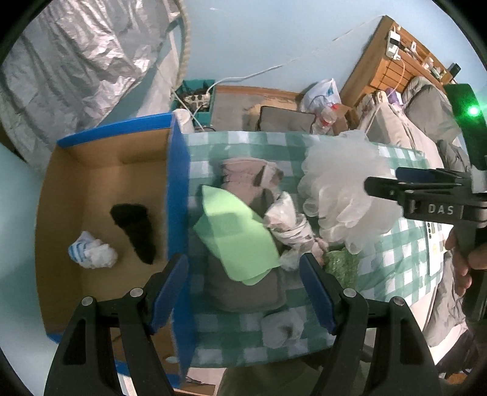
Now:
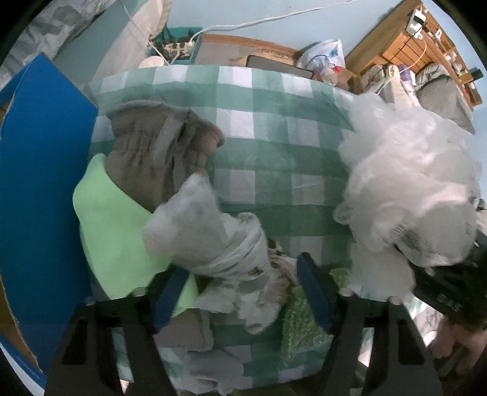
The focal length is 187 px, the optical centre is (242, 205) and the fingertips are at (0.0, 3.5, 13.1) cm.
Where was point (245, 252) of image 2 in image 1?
[305, 224]
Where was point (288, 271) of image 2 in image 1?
[322, 244]
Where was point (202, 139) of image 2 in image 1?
[275, 177]
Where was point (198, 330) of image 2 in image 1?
[277, 286]
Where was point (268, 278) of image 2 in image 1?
[313, 245]
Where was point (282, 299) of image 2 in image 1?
[321, 262]
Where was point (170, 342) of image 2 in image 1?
[257, 301]
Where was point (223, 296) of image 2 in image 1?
[292, 256]
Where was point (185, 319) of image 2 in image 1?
[270, 278]
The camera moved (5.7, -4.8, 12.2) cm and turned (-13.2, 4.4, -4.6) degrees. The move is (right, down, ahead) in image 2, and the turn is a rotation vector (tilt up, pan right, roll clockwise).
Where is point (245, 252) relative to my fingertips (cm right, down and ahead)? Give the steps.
Same point in image 1: (305, 224)
Lens distortion: small
With the camera's turn undone = (305, 224) rotated by (13.2, -4.4, 4.6) degrees = (289, 185)
Disparity in y = 185 - 252 = -67 px
Pixels from centre = 185 - 205 = -20 px
Depth = (focal length × move down - pixels from centre × move ahead) / disparity = (187 × (-4.8) - (-20) × 12.2) / (-67) = (-897.6 - (-244)) / (-67) = -653.6 / (-67) = 9.8 cm
Right of the camera = (x - centre x) × depth / focal length = (245 - 242) × 9.8 / 187 = 0.2 cm
Down from the camera = (y - centre y) × depth / focal length = (252 - 205) × 9.8 / 187 = 2.5 cm
From the fingertips = (right, down, depth) - fingertips = (0.2, 2.5, 9.8) - (0.0, 3.5, 13.1) = (0.2, -1.0, -3.3) cm
Would the fingertips close on that exact spot? maybe
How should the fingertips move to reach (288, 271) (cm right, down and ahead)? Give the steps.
Same point in image 1: (322, 244)
Lens distortion: small
With the camera's turn undone = (322, 244) rotated by (13.2, -4.4, 4.6) degrees = (302, 205)
Disparity in y = 205 - 271 = -66 px
Pixels from centre = 205 - 205 = 0 px
Depth = (focal length × move down - pixels from centre × move ahead) / disparity = (187 × (-4.8) - 0 × 12.2) / (-66) = (-897.6 - 0) / (-66) = -897.6 / (-66) = 13.6 cm
Right of the camera ≈ 3.6 cm
Down from the camera ≈ 5.2 cm
From the fingertips = (right, down, depth) - fingertips = (3.6, 5.2, 13.6) - (0.0, 3.5, 13.1) = (3.6, 1.7, 0.5) cm
Would the fingertips close on that exact spot? maybe
